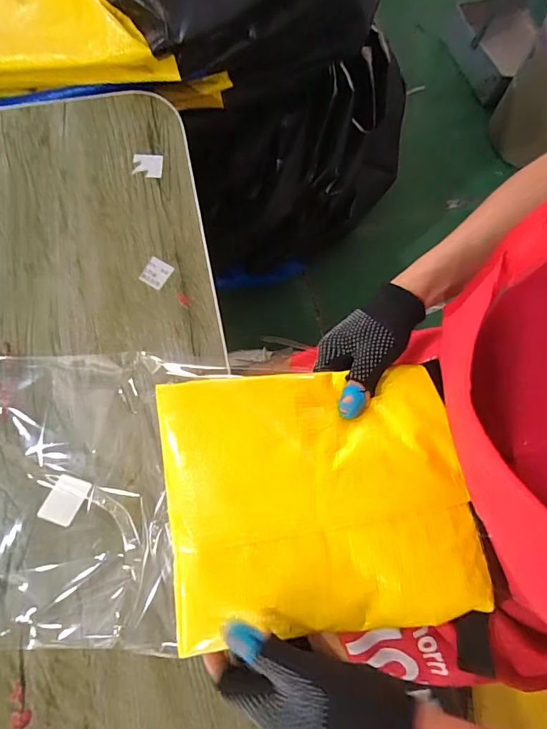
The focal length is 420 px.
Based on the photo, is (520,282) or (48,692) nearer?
(520,282)

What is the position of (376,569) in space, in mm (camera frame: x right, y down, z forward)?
(73, 146, 298)

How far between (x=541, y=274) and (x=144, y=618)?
0.367 meters

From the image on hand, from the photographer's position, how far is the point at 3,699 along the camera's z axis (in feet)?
1.135

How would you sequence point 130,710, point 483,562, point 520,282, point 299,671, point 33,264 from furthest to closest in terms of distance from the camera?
point 33,264 > point 130,710 > point 483,562 > point 299,671 > point 520,282

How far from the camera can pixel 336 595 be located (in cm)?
29.8

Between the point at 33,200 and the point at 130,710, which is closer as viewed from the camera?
the point at 130,710

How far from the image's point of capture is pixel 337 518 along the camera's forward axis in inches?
12.03

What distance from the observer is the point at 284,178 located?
727mm

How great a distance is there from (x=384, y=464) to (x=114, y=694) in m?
0.293

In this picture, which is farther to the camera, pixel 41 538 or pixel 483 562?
pixel 41 538

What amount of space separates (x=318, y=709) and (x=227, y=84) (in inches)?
26.44

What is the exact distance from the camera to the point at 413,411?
1.123ft

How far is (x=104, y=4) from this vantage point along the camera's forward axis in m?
0.499

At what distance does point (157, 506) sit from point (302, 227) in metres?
0.560

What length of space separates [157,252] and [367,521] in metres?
0.340

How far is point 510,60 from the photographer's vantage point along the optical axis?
1297mm

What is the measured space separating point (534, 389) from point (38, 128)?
563mm

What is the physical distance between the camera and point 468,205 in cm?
104.1

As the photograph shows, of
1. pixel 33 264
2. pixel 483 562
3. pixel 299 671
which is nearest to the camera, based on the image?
pixel 299 671

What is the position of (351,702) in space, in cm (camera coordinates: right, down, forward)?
(4.9, 21.1, 26.0)

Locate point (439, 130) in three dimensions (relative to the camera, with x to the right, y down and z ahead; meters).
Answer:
(0.446, -0.626, 1.138)

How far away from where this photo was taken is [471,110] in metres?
1.178
